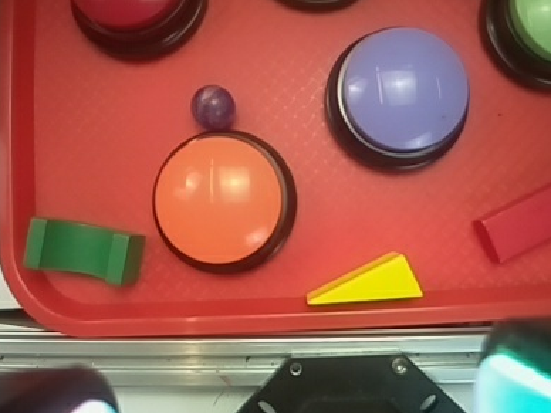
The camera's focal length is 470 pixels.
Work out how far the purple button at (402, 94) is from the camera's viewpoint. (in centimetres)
25.9 cm

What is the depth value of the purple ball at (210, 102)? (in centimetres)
27.2 cm

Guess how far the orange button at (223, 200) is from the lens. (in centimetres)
26.0 cm

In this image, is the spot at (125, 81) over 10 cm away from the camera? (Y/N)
Y

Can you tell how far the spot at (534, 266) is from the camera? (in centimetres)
28.1 cm

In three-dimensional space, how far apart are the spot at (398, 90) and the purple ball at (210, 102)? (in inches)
4.2 in

